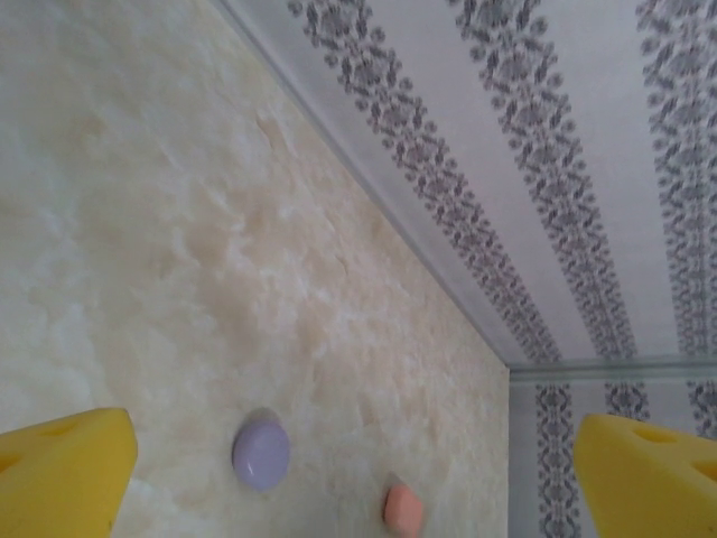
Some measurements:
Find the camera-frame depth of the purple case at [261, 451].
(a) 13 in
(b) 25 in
(a)
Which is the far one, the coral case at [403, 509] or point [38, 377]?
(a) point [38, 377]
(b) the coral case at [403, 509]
(b)
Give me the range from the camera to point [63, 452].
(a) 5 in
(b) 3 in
(b)
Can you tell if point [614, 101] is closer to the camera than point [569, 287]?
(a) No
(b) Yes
(b)
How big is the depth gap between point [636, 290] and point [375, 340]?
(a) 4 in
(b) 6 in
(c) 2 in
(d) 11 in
(b)
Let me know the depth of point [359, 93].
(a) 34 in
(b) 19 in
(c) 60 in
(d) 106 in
(b)
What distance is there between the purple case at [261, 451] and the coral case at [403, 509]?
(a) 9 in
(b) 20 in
(a)
